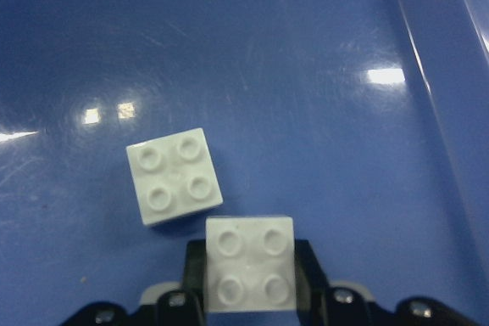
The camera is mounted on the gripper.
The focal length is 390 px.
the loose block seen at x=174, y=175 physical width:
3 cm.
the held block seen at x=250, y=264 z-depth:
14 cm.
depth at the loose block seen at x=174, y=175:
16 cm.
